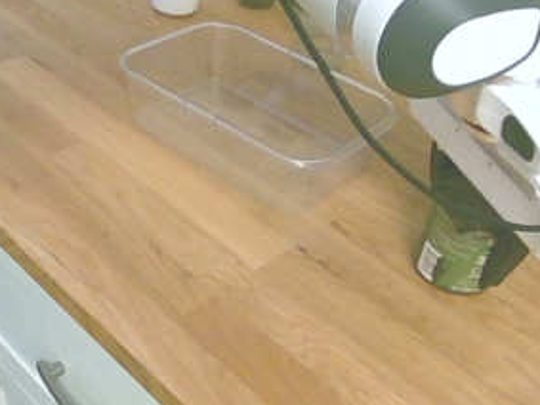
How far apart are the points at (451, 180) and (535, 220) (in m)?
0.132
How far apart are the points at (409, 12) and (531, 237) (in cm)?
21.7
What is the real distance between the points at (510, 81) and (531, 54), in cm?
4.9
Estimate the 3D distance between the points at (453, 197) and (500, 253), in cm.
8.8
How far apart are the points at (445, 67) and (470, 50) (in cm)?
1.6
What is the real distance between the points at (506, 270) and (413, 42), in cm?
27.8
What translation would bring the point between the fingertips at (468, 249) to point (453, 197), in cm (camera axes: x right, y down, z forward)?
-1.2, -4.5, 0.5
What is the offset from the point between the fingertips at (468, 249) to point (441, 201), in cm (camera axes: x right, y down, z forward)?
-2.2, -4.2, 0.4
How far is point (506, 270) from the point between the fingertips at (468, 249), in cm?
5.5
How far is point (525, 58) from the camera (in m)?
0.437
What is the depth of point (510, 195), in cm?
53.9
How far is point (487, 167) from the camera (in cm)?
55.9
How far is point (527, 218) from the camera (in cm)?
52.6
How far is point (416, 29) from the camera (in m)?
0.407
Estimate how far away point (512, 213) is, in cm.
54.3
